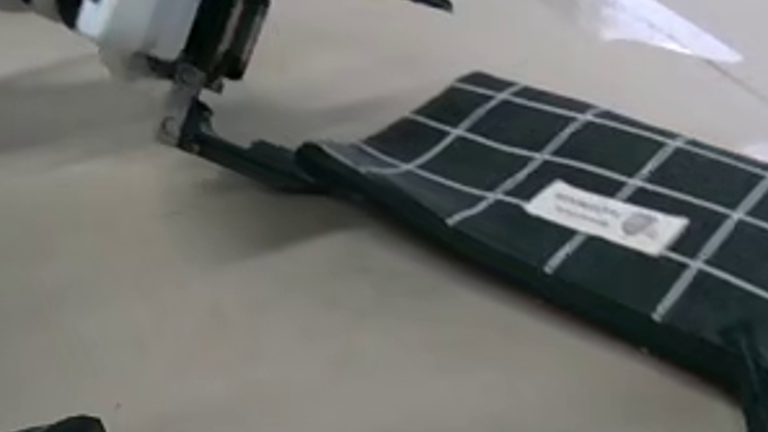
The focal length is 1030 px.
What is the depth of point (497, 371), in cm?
30.8
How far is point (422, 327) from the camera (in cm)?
32.4
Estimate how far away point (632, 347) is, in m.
0.317
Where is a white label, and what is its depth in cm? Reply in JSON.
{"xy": [640, 228], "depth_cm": 35.1}
